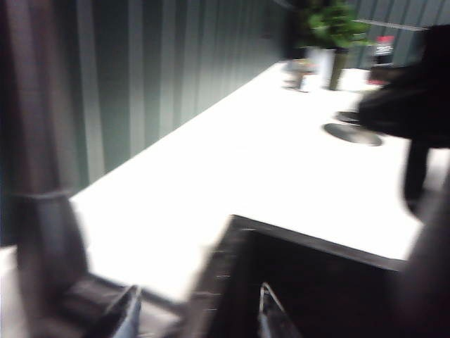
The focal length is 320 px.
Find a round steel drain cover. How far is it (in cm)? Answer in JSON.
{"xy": [355, 134], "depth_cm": 82.1}
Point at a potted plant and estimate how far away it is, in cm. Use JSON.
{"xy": [330, 27], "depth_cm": 148.6}
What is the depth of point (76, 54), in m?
0.254
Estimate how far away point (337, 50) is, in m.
1.294
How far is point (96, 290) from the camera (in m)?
0.164
